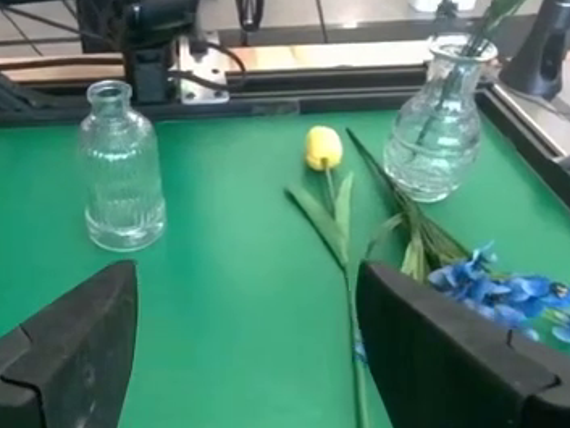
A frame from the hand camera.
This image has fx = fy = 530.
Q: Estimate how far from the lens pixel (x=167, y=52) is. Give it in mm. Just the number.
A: 525
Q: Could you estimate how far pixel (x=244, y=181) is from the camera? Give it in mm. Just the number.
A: 484
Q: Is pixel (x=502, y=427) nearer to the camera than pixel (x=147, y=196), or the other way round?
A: pixel (x=502, y=427)
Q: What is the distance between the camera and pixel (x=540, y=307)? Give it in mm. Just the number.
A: 362
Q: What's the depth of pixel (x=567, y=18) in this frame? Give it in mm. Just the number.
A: 2393
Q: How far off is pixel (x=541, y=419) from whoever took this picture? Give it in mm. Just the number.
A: 61
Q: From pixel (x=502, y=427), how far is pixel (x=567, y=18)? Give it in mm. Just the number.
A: 2739
